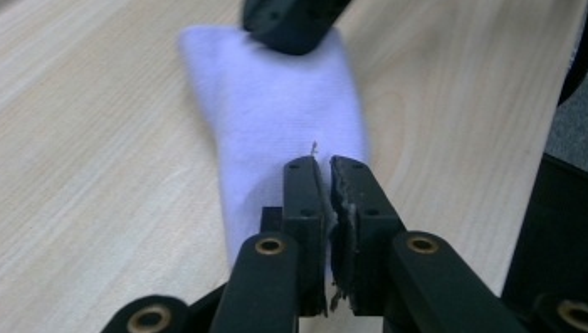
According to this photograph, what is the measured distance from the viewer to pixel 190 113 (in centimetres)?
14.5

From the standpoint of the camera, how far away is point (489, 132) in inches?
5.99

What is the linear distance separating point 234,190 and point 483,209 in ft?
0.314

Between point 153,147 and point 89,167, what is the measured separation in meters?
0.023

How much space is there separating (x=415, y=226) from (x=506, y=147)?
56mm

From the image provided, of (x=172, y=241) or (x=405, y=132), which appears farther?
(x=405, y=132)

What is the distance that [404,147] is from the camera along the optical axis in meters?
0.146

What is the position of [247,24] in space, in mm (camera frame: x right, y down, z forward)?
(-13, -40, 103)

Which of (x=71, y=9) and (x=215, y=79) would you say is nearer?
(x=215, y=79)

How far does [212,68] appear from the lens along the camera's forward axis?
113mm

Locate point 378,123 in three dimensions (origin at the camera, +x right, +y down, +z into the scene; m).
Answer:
(0.035, -0.018, 0.150)

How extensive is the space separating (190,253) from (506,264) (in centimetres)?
10.9

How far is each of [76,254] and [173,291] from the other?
0.113 ft

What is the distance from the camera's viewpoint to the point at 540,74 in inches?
6.65

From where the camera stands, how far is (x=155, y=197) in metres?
0.128

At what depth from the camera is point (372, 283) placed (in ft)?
0.238

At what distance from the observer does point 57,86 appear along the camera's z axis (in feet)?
0.480

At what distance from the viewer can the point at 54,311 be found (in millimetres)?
110

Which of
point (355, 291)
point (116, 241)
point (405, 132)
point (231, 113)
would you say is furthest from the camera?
point (405, 132)

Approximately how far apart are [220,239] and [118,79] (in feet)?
0.267

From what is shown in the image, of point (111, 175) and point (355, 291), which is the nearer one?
point (355, 291)

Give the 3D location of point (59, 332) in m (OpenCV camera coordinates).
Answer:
(-0.069, 0.049, 0.108)

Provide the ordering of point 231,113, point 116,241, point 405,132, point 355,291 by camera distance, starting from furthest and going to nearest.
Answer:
point 405,132
point 116,241
point 231,113
point 355,291
